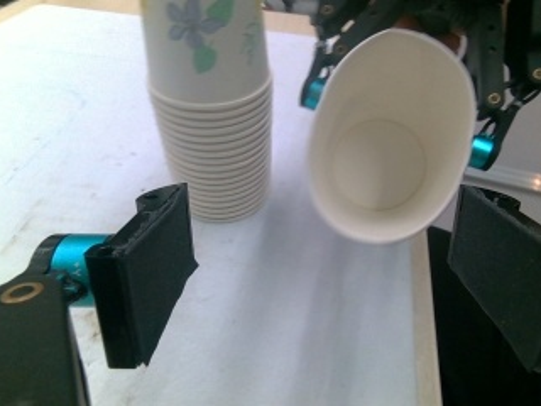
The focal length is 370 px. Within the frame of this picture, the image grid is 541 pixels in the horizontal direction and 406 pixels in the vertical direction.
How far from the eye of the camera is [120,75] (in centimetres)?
39.8

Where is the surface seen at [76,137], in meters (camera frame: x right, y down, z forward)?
(-0.166, -0.056, 0.324)

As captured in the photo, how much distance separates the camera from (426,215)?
0.134 meters

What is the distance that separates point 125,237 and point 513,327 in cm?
8.5

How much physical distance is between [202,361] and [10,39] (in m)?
0.462

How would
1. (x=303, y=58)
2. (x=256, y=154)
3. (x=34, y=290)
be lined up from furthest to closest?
1. (x=303, y=58)
2. (x=256, y=154)
3. (x=34, y=290)

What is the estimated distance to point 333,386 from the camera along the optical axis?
188 millimetres

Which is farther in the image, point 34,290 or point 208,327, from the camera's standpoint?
point 208,327

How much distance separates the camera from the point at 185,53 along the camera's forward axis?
0.177 metres

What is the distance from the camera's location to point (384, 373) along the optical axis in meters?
0.192

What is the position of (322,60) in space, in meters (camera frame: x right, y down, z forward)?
(0.026, -0.072, 0.184)

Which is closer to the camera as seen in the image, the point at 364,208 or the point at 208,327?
the point at 364,208

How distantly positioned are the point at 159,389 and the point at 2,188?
0.202 metres

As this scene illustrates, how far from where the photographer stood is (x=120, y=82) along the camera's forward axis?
0.389 meters

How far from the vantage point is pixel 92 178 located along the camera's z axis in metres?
0.290

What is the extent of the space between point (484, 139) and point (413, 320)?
111 millimetres

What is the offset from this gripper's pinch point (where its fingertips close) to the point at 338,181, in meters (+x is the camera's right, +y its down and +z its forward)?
(0.014, -0.017, 0.045)

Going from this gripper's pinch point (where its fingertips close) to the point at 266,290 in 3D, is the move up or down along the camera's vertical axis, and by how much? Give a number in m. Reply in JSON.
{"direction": "down", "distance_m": 0.046}

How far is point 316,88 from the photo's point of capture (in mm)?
182

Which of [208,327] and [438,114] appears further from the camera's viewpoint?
[208,327]

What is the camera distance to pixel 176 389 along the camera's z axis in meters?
0.187

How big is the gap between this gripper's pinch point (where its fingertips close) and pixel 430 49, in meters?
0.080

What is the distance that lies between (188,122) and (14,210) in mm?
159

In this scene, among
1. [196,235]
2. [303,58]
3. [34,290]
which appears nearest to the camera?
[34,290]

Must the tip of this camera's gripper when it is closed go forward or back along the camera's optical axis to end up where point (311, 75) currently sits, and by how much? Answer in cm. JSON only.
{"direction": "forward", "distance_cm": 7.3}

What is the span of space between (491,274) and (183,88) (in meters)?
0.161

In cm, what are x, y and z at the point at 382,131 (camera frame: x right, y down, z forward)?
(4.8, -3.1, 15.5)
